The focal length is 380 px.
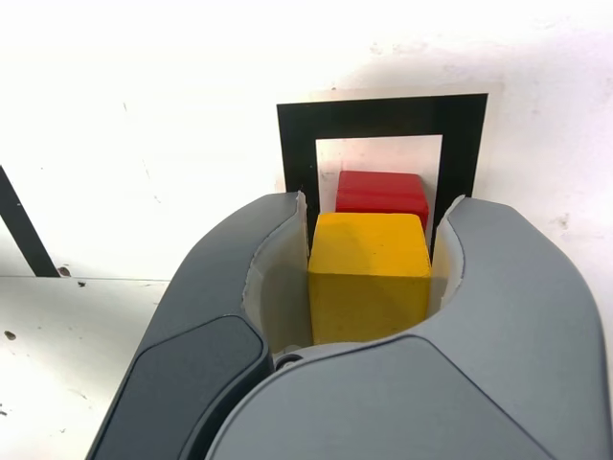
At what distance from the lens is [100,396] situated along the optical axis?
13.15 inches

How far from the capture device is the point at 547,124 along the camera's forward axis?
0.559 feet

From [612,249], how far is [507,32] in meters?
0.131

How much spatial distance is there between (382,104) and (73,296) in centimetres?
25.0

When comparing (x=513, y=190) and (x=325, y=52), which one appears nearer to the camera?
(x=325, y=52)

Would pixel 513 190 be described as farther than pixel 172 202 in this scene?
No

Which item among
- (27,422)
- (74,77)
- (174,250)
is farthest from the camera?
(27,422)

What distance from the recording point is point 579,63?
15.7 centimetres

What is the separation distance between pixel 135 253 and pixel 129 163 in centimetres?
6.3

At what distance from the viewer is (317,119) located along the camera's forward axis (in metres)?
0.183

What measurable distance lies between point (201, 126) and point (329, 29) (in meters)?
0.078

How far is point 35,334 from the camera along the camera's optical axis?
30.0 cm

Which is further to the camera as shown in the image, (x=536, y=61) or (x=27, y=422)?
(x=27, y=422)

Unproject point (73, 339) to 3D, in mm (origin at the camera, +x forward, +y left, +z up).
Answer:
(296, 184, -87)

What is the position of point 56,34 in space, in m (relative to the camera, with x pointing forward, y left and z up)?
(0.177, 0.118, 0.094)

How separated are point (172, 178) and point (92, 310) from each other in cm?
13.8

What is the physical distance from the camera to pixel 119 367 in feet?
1.008

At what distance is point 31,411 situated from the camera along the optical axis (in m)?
0.363

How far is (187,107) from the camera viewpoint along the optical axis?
18.8 cm

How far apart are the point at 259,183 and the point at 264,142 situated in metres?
0.024

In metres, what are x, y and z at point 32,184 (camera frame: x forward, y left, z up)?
(0.224, 0.165, 0.028)

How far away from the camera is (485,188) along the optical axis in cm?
19.0

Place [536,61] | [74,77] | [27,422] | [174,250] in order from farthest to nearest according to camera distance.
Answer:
[27,422]
[174,250]
[74,77]
[536,61]
